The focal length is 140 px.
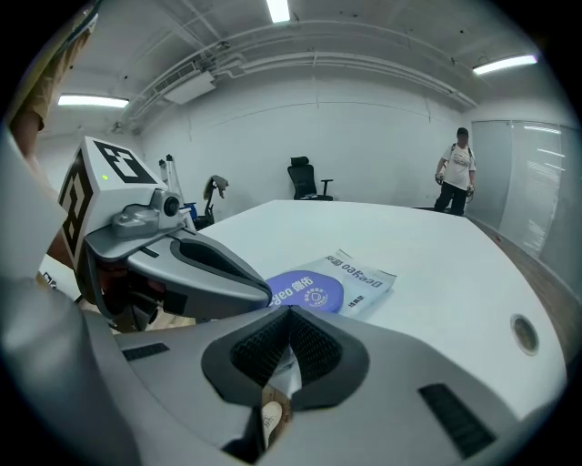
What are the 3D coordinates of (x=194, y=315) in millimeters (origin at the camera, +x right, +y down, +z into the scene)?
(-86, 68, 96)

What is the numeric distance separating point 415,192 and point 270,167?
9.939 feet

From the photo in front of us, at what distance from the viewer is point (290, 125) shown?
195.5 cm

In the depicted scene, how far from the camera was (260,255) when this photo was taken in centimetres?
28.8

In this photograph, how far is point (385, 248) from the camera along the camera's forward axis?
0.257m

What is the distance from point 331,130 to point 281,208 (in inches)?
90.55

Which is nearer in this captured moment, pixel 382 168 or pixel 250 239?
pixel 250 239

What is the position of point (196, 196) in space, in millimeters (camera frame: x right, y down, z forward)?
(-2098, -917, 2620)

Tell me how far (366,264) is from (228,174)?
2.861 m

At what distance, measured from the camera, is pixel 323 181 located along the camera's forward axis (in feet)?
7.158

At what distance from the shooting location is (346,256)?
0.796 ft

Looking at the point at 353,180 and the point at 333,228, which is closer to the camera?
the point at 333,228

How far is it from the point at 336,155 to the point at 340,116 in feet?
2.318

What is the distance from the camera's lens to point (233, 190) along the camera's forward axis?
100.11 inches

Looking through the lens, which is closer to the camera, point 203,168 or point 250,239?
point 250,239

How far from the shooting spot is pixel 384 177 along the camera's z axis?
2.233 m

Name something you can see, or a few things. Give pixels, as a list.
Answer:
- person [456,168]

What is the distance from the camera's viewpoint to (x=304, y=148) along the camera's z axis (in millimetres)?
2135
